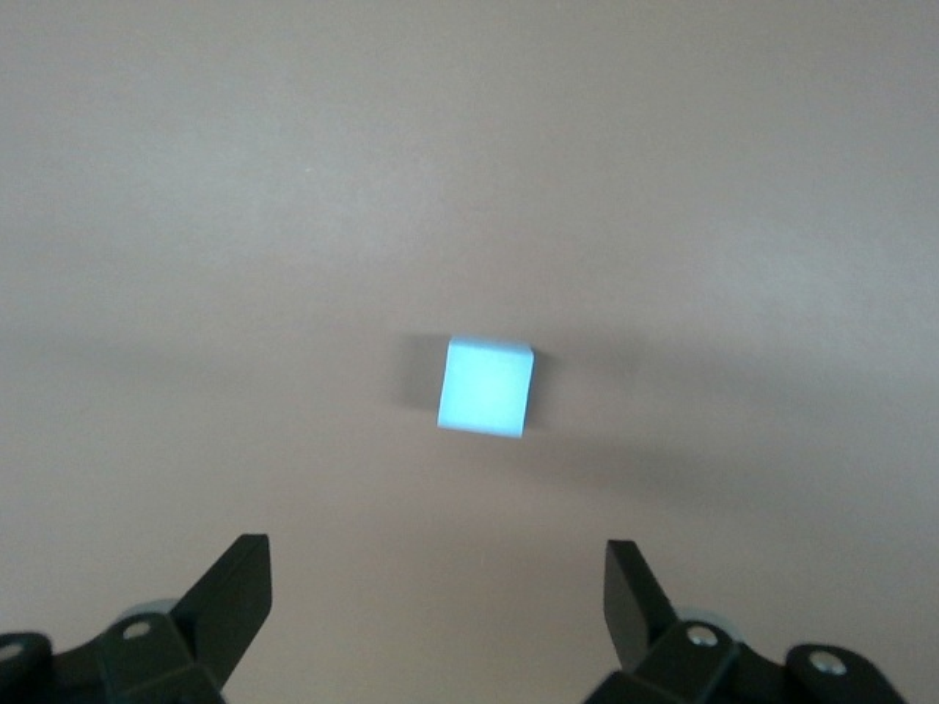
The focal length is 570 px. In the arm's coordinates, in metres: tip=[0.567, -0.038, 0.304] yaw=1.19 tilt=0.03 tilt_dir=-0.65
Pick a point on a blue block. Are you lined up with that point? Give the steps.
Blue block: pixel (484, 389)
Going straight down, the gripper lands at: (462, 406)
Error right in the picture ≈ 0.016 m
Error up in the picture ≈ 0.012 m
Picture right, in the arm's axes = (cos(yaw), sin(yaw)) = (cos(1.19), sin(1.19)) = (0.372, 0.928)
Picture up, in the arm's axes = (-sin(yaw), cos(yaw)) = (-0.928, 0.372)
Move = error right × picture right + error up × picture up = 0.016 × (0.372, 0.928) + 0.012 × (-0.928, 0.372) = (-0.005, 0.019) m
New position = tip + move = (0.567, -0.038) + (-0.005, 0.019) = (0.562, -0.019) m
Distance to move = √((-0.005)² + 0.019²) = 0.01965 m
Lined up (within 0.02 m)? 0.01965 < 0.02, so yes
